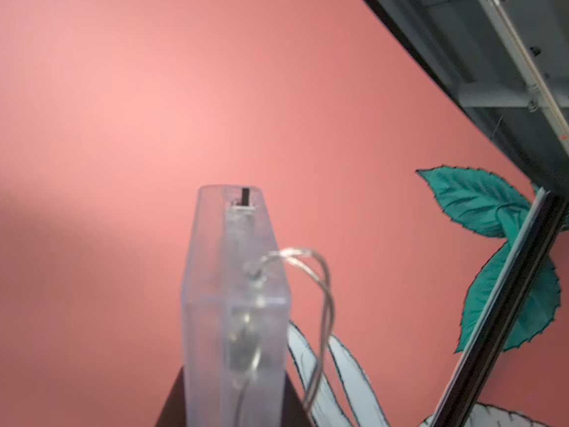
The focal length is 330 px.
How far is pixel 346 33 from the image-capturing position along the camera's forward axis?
411 millimetres

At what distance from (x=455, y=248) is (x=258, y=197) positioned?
24.27 inches

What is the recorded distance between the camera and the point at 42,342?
0.951ft

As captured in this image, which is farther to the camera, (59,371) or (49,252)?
(59,371)

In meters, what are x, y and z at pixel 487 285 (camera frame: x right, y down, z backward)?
(0.363, 0.119, -0.690)

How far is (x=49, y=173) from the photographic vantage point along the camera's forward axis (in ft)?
0.853

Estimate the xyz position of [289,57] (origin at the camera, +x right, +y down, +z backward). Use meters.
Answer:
(0.003, -0.166, -0.372)

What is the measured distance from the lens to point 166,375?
376 millimetres

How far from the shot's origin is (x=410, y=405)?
2.137 ft

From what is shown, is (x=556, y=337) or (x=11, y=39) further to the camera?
(x=556, y=337)

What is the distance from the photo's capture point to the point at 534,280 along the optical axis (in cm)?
69.4

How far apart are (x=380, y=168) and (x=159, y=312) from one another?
13.65 inches

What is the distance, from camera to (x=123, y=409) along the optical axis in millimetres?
355

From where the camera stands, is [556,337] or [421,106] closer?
[421,106]

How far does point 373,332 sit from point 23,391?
1.543 ft

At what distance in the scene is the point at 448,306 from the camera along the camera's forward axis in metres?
0.648

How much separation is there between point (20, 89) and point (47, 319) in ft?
0.646

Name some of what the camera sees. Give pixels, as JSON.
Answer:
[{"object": "clear battery box", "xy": [233, 314]}]
